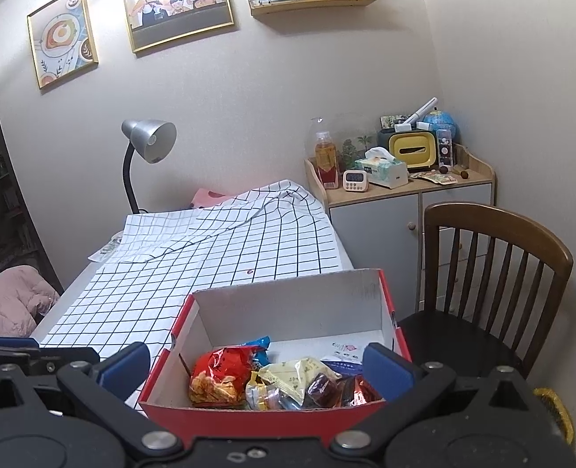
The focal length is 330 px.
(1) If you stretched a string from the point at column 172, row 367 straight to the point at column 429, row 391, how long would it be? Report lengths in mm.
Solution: Approximately 357mm.
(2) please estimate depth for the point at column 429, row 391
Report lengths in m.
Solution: 0.072m.
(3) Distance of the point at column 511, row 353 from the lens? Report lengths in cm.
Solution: Roughly 70.1cm from the viewpoint.
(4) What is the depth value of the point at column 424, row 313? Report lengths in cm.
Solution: Its depth is about 93.1cm.
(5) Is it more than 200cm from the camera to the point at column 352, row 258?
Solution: nope
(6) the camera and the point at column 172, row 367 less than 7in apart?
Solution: nope
